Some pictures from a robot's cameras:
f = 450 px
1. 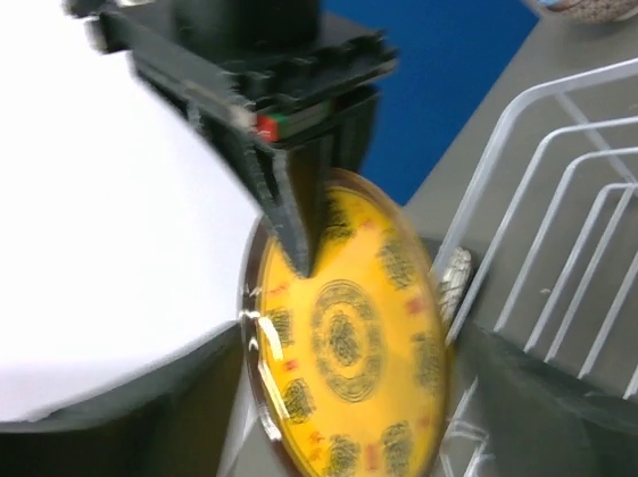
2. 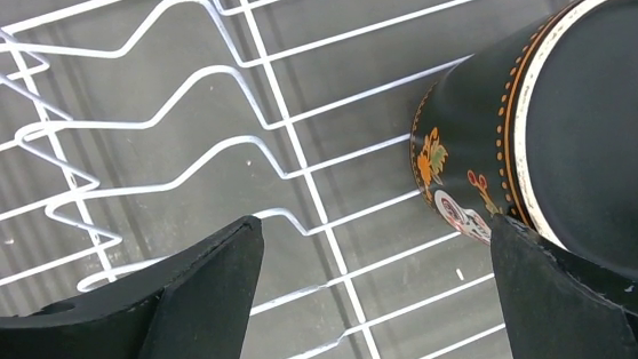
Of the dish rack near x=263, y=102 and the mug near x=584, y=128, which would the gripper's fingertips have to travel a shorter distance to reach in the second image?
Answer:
the mug
